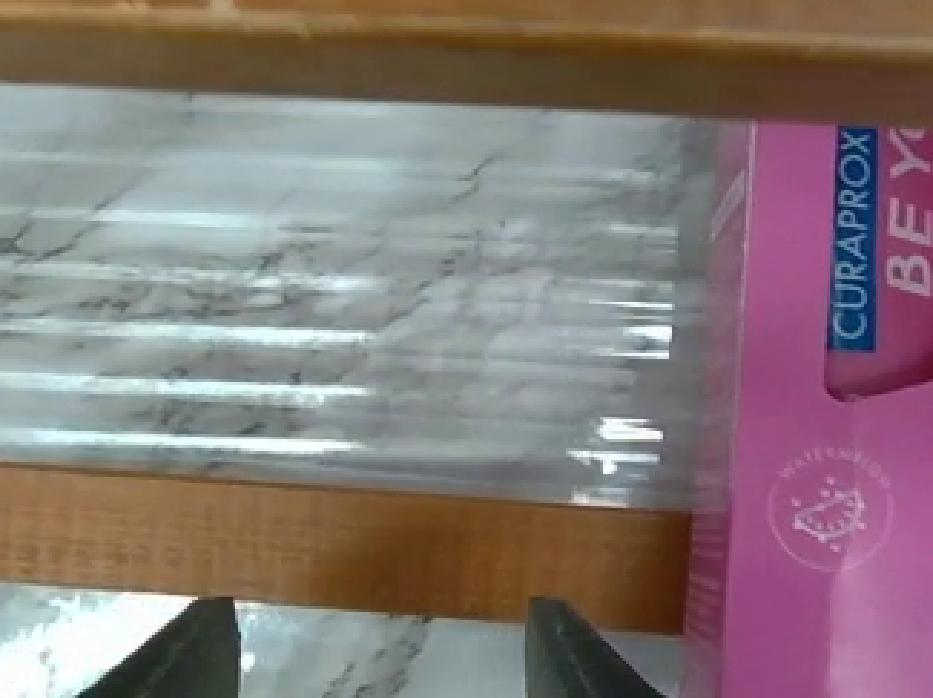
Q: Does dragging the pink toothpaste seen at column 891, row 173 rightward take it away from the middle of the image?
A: yes
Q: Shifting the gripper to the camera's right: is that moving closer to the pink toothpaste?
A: yes
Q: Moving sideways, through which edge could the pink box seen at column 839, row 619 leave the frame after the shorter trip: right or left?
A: right
